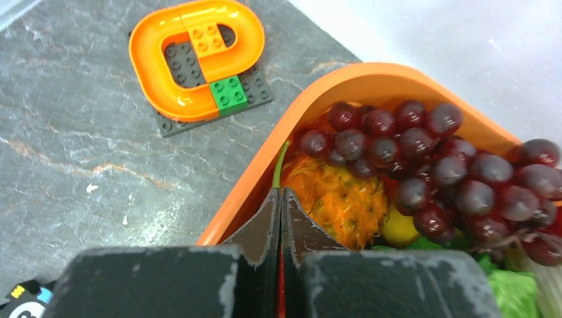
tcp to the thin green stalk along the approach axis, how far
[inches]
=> 1.4 inches.
